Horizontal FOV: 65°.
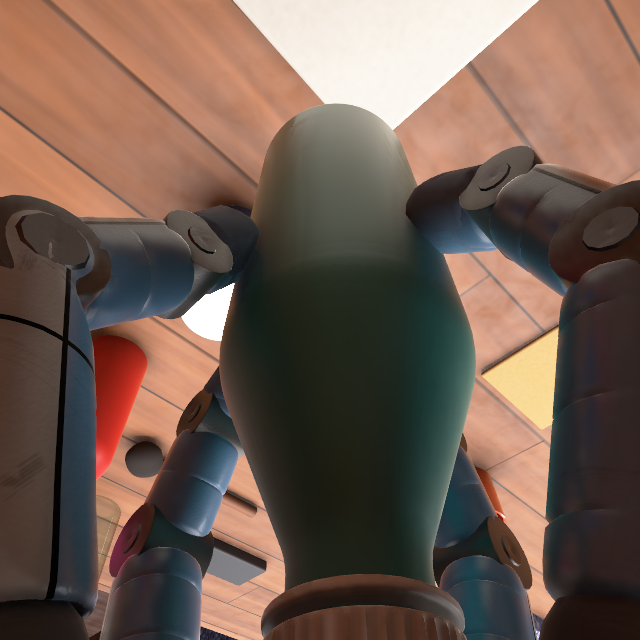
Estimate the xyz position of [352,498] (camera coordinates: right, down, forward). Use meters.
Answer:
(0.005, 0.026, 0.072)

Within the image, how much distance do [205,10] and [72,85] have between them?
0.379ft

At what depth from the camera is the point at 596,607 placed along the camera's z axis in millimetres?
43

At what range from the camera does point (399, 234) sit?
10.6 cm

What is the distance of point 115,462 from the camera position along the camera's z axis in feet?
2.126

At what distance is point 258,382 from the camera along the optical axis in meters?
0.089

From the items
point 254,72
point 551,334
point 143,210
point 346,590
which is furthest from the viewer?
point 551,334

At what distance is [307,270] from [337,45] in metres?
0.234

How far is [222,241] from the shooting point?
0.106 metres

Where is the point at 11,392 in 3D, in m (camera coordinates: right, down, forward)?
(-0.032, 0.007, 0.052)

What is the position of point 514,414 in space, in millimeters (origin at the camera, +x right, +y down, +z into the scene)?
(232, 113, 599)

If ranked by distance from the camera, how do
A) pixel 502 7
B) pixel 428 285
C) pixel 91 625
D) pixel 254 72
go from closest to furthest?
1. pixel 428 285
2. pixel 502 7
3. pixel 254 72
4. pixel 91 625

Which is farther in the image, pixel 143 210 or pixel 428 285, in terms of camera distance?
pixel 143 210

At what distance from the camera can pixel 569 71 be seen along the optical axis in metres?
0.371

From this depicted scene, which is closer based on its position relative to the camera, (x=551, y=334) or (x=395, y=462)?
(x=395, y=462)

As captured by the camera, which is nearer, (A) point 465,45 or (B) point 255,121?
(A) point 465,45

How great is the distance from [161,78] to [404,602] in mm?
396

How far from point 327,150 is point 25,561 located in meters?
0.122

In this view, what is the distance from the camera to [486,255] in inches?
18.33

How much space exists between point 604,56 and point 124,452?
63.9cm

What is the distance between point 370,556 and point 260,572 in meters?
0.819

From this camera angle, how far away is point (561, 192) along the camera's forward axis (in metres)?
0.079

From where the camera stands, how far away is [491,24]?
0.897 feet
